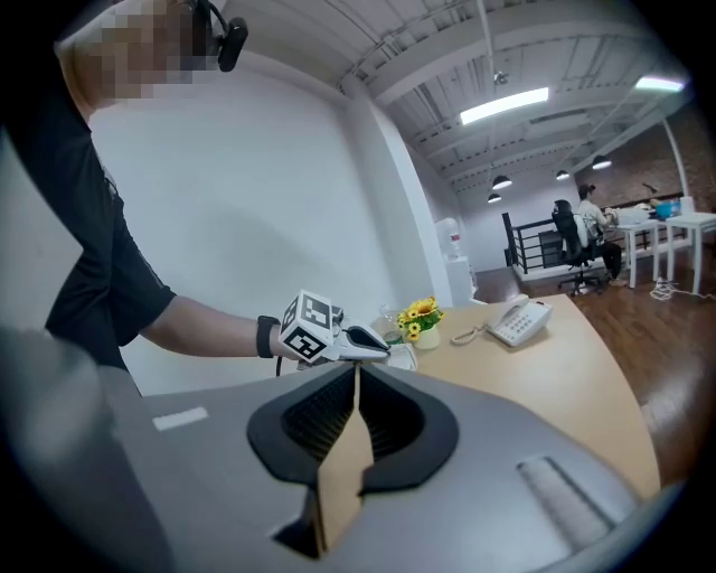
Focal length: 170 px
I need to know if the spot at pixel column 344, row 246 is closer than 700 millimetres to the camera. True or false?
false

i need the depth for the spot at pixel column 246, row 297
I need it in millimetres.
~554 millimetres

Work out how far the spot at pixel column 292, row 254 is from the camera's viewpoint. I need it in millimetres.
~713 millimetres

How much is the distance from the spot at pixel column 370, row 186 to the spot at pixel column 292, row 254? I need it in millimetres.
~900 millimetres

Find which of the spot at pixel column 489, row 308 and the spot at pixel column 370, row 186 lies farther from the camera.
the spot at pixel column 370, row 186

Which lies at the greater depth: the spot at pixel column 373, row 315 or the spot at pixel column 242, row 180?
the spot at pixel column 373, row 315

